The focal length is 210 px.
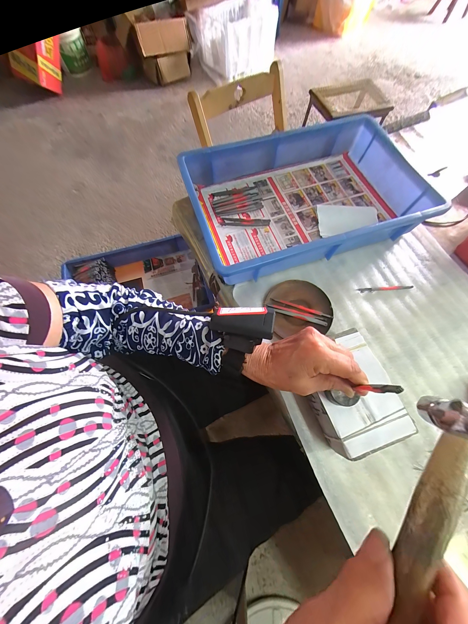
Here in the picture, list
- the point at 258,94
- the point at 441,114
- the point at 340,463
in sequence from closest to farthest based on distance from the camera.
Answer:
the point at 340,463 < the point at 441,114 < the point at 258,94

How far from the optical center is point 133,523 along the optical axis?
0.627 feet

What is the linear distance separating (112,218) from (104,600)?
4.509 feet

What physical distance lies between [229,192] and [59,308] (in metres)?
0.405

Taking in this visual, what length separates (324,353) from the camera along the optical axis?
0.205 meters

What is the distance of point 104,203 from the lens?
126.6cm

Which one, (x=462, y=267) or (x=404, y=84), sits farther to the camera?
(x=404, y=84)

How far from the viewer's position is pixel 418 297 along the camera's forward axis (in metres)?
0.388

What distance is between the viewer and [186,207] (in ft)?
1.458

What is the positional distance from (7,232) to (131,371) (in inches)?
59.08

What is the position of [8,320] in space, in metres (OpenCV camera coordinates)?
(-0.178, 0.007, 0.168)

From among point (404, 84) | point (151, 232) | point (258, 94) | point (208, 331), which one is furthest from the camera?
point (404, 84)

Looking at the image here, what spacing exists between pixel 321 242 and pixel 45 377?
37.6 centimetres

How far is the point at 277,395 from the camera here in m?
0.338

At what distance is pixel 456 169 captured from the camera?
566mm

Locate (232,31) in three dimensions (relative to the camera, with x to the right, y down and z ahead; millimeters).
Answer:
(-14, -1962, 1484)

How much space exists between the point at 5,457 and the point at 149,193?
134.1 cm

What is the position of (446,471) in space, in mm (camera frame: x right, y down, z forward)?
(112, 84, 112)

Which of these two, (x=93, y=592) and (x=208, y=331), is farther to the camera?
(x=208, y=331)

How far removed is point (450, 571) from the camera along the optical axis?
0.344ft

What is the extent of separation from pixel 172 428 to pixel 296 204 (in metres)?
0.498

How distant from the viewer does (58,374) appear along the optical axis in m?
0.186

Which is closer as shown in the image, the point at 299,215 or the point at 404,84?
the point at 299,215
